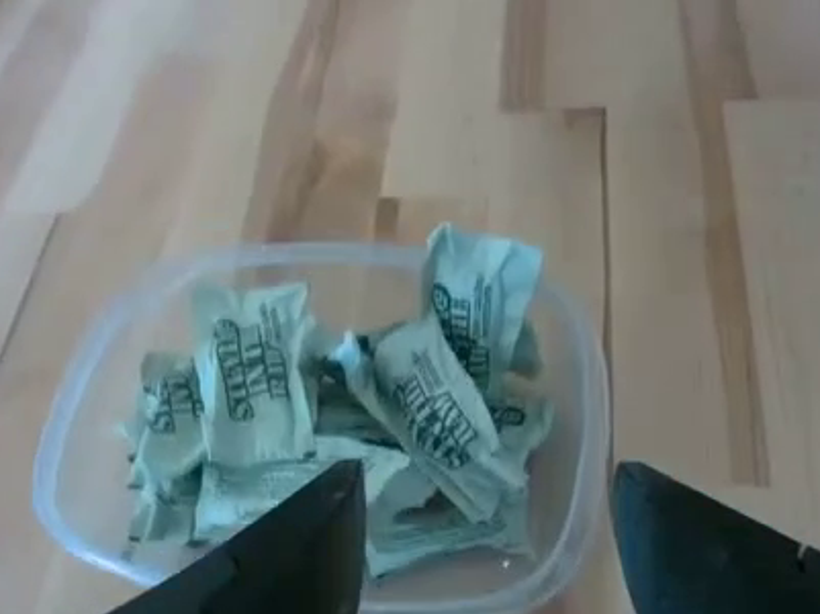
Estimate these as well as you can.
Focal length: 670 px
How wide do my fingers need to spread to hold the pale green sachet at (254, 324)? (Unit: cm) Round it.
3 cm
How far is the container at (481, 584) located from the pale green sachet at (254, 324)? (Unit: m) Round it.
0.10 m
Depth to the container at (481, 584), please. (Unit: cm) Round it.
19 cm
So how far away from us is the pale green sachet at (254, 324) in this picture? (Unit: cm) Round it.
18 cm
